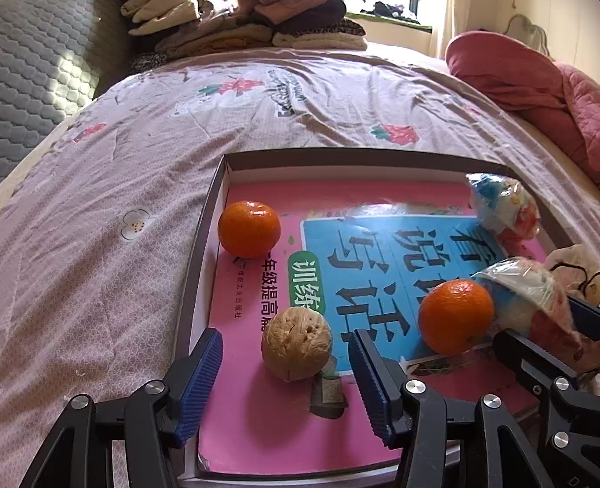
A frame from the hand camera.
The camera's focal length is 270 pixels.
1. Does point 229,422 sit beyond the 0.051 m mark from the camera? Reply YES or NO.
YES.
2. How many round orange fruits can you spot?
There are two round orange fruits.
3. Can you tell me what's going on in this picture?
A black gripper reaches into a shallow box on a bed, where a walnut, two small orange fruits and some wrapped items rest on a pink and blue book cover with Chinese writing.
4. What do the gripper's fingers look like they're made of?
Black plastic
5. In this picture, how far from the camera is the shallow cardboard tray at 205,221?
0.16 m.
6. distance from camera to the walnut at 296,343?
0.11 m.
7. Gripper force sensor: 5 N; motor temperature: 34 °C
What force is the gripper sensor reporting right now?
The gripper force sensor reads 5 N.
